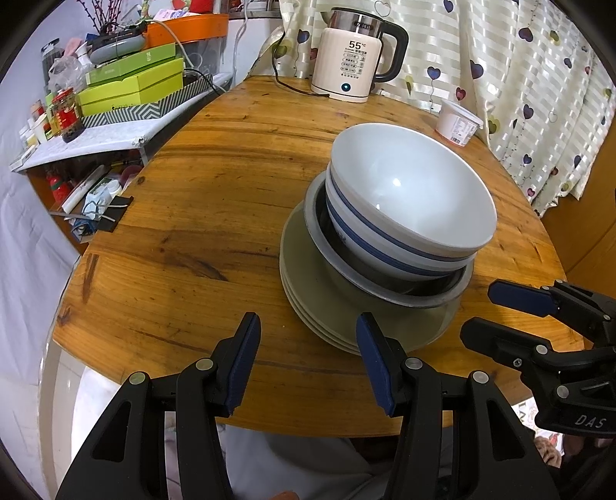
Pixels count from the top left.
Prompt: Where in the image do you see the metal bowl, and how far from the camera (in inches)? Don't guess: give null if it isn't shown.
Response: <388, 292>, 4.5in

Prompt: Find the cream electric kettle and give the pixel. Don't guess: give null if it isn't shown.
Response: <352, 65>

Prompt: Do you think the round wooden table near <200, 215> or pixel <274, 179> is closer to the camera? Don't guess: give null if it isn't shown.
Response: the round wooden table near <200, 215>

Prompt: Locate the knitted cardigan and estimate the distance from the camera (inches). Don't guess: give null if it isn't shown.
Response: null

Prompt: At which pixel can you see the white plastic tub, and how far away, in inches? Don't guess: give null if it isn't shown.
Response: <458, 122>, 15.3in

